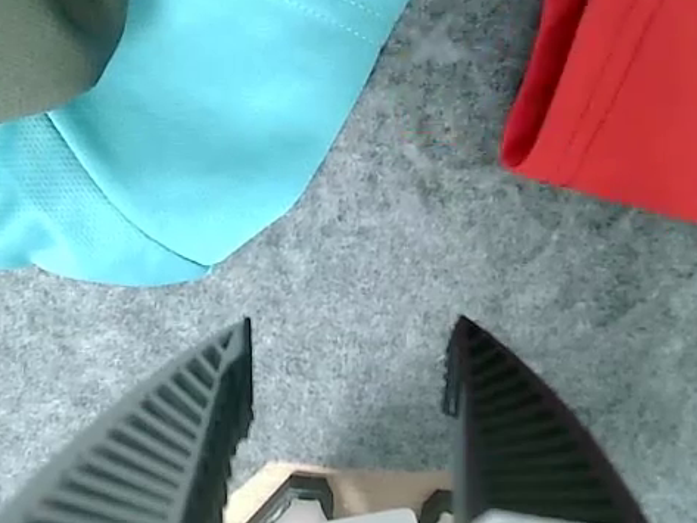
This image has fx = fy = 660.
Operator: What's the camera depth reading for the pale turquoise knit shirt at column 198, row 123, in centimeters? A rough figure will do.
Robot: The depth is 18 cm.
Operator: Tell me: pixel column 52, row 44 or pixel column 258, row 264, which is nearer the camera?
Robot: It looks like pixel column 52, row 44 is nearer.
Operator: depth of pixel column 83, row 258
Give it in centimeters. A rough figure will do.
Robot: Looks like 18 cm.
Operator: Is pixel column 208, row 271 in excess of 40 cm from the lens?
Robot: no
Operator: Length of the straight line joining the pale turquoise knit shirt at column 198, row 123 and pixel column 152, row 327, in centimeters? A rough figure will do.
Robot: Roughly 7 cm.
Operator: Estimate the camera's range to pixel column 152, row 327. Give it in centimeters. A rough figure will do.
Robot: Pixel column 152, row 327 sits about 22 cm away.
Operator: Give me the depth of pixel column 688, row 358. Give it in centimeters. A rough figure will do.
Robot: 24 cm or so.
Operator: For this image, determine the depth of pixel column 491, row 123. Give it in centimeters. A rough figure will do.
Robot: I'd say 20 cm.
